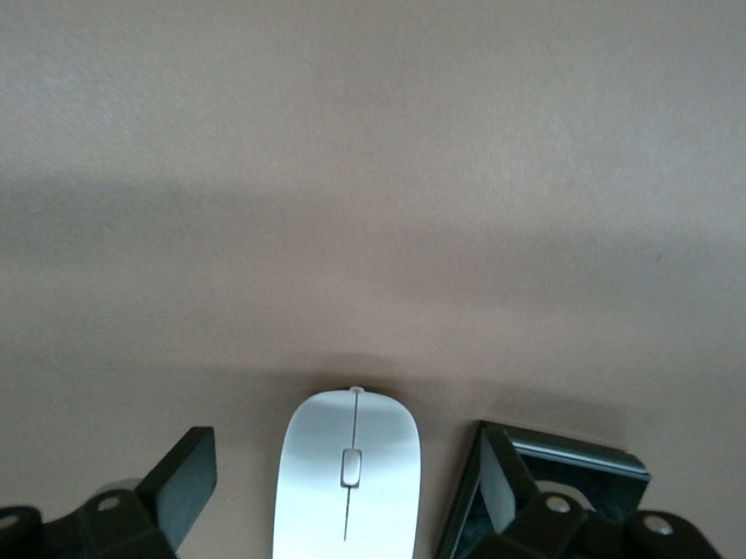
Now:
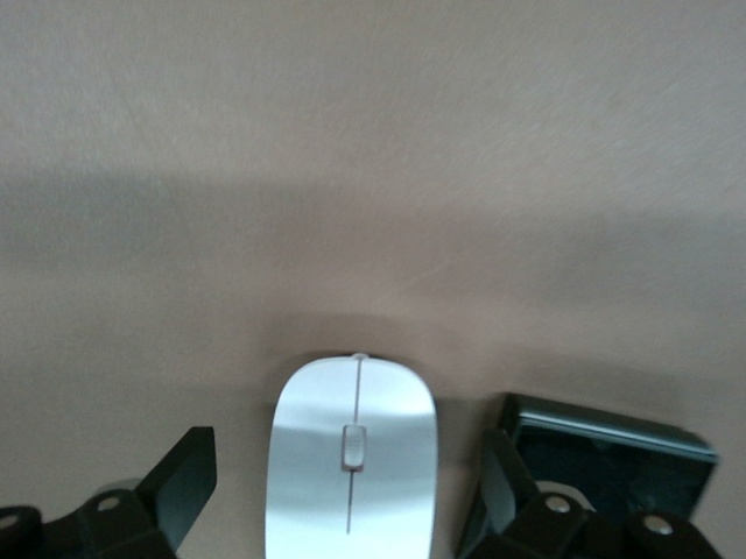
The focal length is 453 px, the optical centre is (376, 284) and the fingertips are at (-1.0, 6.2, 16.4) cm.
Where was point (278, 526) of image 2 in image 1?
[284, 534]
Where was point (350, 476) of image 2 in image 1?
[348, 492]
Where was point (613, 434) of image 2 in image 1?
[567, 457]
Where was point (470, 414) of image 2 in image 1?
[448, 438]
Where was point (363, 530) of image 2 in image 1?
[357, 538]
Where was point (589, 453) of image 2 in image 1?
[547, 473]
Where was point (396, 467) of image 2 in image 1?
[387, 486]
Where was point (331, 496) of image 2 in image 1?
[331, 510]
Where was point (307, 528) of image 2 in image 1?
[309, 535]
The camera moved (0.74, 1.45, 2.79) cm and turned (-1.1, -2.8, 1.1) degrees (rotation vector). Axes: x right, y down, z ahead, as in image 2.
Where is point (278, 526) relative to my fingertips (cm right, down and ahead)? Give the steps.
Same point in image 1: (284, 534)
Lens distortion: small
Corrected for the turn = (284, 534) rotated by (1.1, 2.8, -1.1) degrees = (312, 522)
Shift in x = 312 - 278 = 34 px
Pixels from centre = 312 - 376 = -64 px
Depth = (focal length * move right - pixels from centre * move ahead) / shift = (453 * 0.74 - (-64) * 2.79) / 34 = (335.22 - (-178.56)) / 34 = 513.78 / 34 = 15.1 cm
Right of the camera = (x - centre x) * depth / focal length = (278 - 376) * 15.1 / 453 = -3.3 cm
Down from the camera = (y - centre y) * depth / focal length = (526 - 284) * 15.1 / 453 = 8.1 cm
Offset = (right, down, depth) - fingertips = (-3.3, 8.1, 15.1) - (-1.0, 6.2, 16.4) = (-2.3, 1.9, -1.3) cm
Is that point where the fingertips would close? maybe
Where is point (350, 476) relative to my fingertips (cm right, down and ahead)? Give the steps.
Same point in image 1: (348, 492)
Lens distortion: small
Corrected for the turn = (348, 492) rotated by (1.1, 2.8, -1.1) degrees = (374, 482)
Shift in x = 374 - 350 = 24 px
Pixels from centre = 374 - 376 = -2 px
Depth = (focal length * move right - pixels from centre * move ahead) / shift = (453 * 0.74 - (-2) * 2.79) / 24 = (335.22 - (-5.58)) / 24 = 340.8 / 24 = 14.2 cm
Right of the camera = (x - centre x) * depth / focal length = (350 - 376) * 14.2 / 453 = -0.8 cm
Down from the camera = (y - centre y) * depth / focal length = (476 - 284) * 14.2 / 453 = 6.0 cm
Offset = (right, down, depth) - fingertips = (-0.8, 6.0, 14.2) - (-1.0, 6.2, 16.4) = (0.2, -0.2, -2.2) cm
Is that point where the fingertips would close? yes
